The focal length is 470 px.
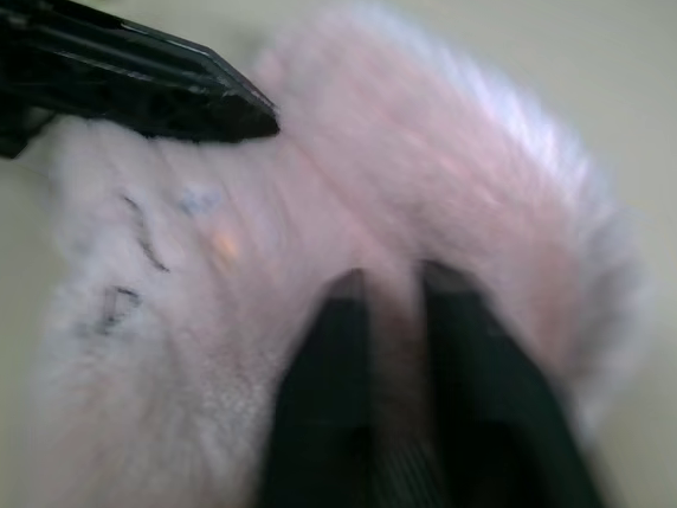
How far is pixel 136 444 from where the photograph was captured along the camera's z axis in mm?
77

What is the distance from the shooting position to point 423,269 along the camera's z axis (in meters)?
0.091

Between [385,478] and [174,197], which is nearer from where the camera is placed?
[385,478]

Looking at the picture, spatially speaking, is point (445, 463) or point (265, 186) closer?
point (445, 463)

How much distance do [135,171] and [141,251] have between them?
0.029m

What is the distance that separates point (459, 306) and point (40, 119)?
0.134 metres

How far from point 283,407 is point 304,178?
7.3 cm

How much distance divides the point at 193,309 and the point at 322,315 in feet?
0.104

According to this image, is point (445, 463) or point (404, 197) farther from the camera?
point (404, 197)

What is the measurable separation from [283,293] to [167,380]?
0.092 feet

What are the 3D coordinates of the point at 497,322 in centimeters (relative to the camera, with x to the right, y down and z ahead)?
(2.5, 1.1, 7.3)

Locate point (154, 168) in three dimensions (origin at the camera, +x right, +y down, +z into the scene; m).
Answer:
(-0.049, -0.023, 0.125)

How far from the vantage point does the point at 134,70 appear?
0.428 ft

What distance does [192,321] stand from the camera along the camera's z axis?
92mm

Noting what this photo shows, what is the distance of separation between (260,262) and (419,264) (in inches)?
1.39

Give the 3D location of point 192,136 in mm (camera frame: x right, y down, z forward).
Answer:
(-41, -33, 130)

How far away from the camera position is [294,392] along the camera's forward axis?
65 mm

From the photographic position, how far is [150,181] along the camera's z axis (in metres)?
0.122

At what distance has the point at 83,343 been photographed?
0.292 ft

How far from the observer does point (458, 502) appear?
67mm

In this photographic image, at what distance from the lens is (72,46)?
4.95 inches
